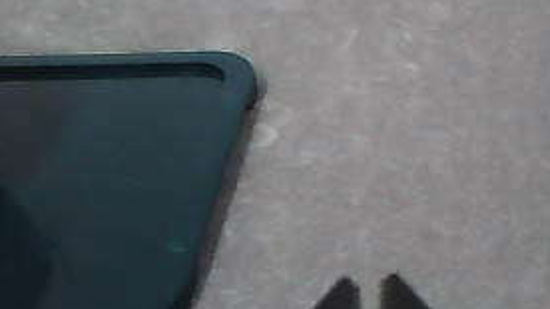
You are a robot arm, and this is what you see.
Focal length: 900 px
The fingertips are 0.116 m off the tabletop.
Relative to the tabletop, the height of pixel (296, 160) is 0.000 m.
